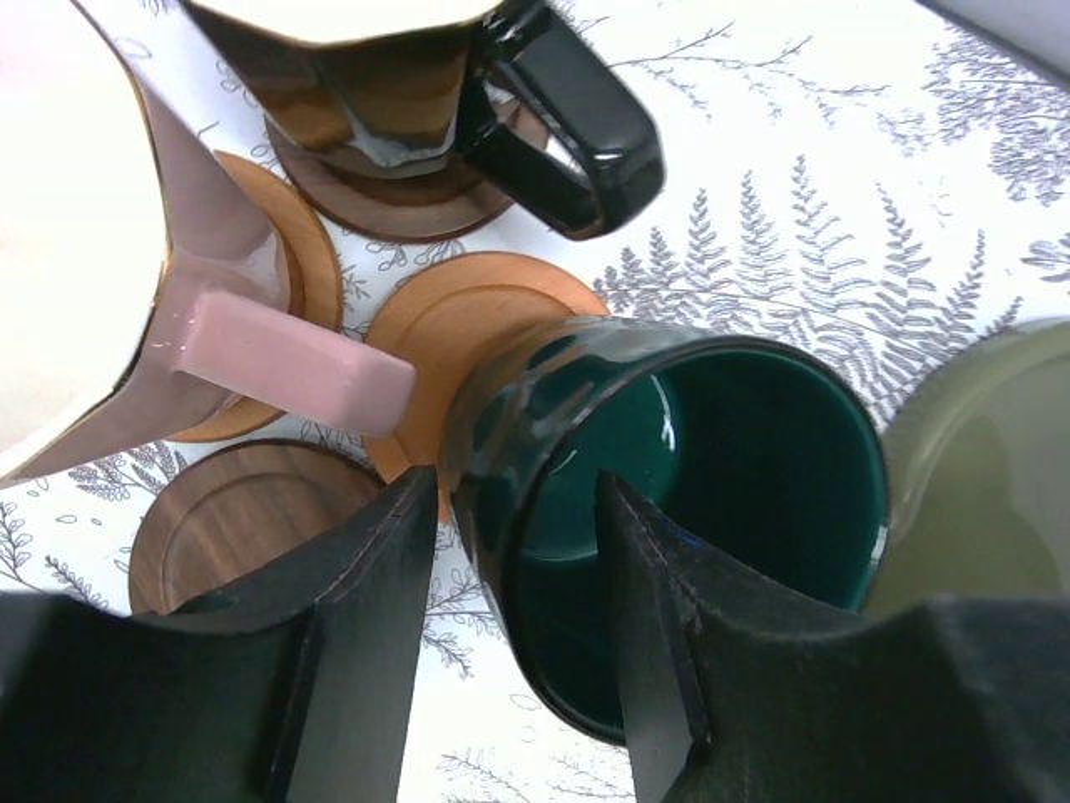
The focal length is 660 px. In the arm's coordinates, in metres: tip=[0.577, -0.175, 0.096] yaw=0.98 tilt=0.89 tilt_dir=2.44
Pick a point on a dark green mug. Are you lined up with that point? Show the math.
Dark green mug: pixel (741, 434)
Going straight down, the gripper lands at: (515, 486)
Offset right in the picture ~ 0.063 m
Offset up in the picture ~ 0.011 m
Picture right, in the arm's axes = (cos(yaw), sin(yaw)) = (cos(0.98), sin(0.98)) = (0.557, 0.830)
Picture up, in the arm's axes = (-sin(yaw), cos(yaw)) = (-0.830, 0.557)
Move = offset right * picture right + offset up * picture up = 0.063 * (0.557, 0.830) + 0.011 * (-0.830, 0.557) = (0.026, 0.058) m
Target = tip + move = (0.577, -0.175) + (0.026, 0.058) = (0.603, -0.117) m
Distance to move = sqrt(0.026**2 + 0.058**2) = 0.064 m
Lined up (within 0.02 m)? 0.064 >= 0.02, so no
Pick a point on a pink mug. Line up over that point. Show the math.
Pink mug: pixel (146, 271)
Going straight down, the gripper lands at: (515, 486)
Offset right in the picture ~ -0.059 m
Offset up in the picture ~ 0.036 m
Picture right, in the arm's axes = (cos(yaw), sin(yaw)) = (cos(0.98), sin(0.98)) = (0.557, 0.830)
Picture up, in the arm's axes = (-sin(yaw), cos(yaw)) = (-0.830, 0.557)
Move = offset right * picture right + offset up * picture up = -0.059 * (0.557, 0.830) + 0.036 * (-0.830, 0.557) = (-0.063, -0.029) m
Target = tip + move = (0.577, -0.175) + (-0.063, -0.029) = (0.514, -0.204) m
Distance to move = sqrt((-0.063)**2 + (-0.029)**2) = 0.069 m
Lined up already (within 0.02 m)? 0.069 >= 0.02, so no
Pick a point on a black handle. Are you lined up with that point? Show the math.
Black handle: pixel (525, 46)
Going straight down, the gripper lands at: (515, 486)
Offset right in the picture ~ -0.004 m
Offset up in the picture ~ 0.078 m
Picture right, in the arm's axes = (cos(yaw), sin(yaw)) = (cos(0.98), sin(0.98)) = (0.557, 0.830)
Picture up, in the arm's axes = (-sin(yaw), cos(yaw)) = (-0.830, 0.557)
Move = offset right * picture right + offset up * picture up = -0.004 * (0.557, 0.830) + 0.078 * (-0.830, 0.557) = (-0.067, 0.040) m
Target = tip + move = (0.577, -0.175) + (-0.067, 0.040) = (0.510, -0.135) m
Distance to move = sqrt((-0.067)**2 + 0.040**2) = 0.078 m
Lined up (within 0.02 m)? 0.078 >= 0.02, so no
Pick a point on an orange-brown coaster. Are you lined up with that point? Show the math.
Orange-brown coaster: pixel (458, 308)
Going straight down, the gripper lands at: (515, 486)
Offset right in the picture ~ -0.010 m
Offset up in the picture ~ 0.050 m
Picture right, in the arm's axes = (cos(yaw), sin(yaw)) = (cos(0.98), sin(0.98)) = (0.557, 0.830)
Picture up, in the arm's axes = (-sin(yaw), cos(yaw)) = (-0.830, 0.557)
Move = offset right * picture right + offset up * picture up = -0.010 * (0.557, 0.830) + 0.050 * (-0.830, 0.557) = (-0.047, 0.020) m
Target = tip + move = (0.577, -0.175) + (-0.047, 0.020) = (0.530, -0.155) m
Distance to move = sqrt((-0.047)**2 + 0.020**2) = 0.051 m
Lined up (within 0.02 m)? 0.051 >= 0.02, so no
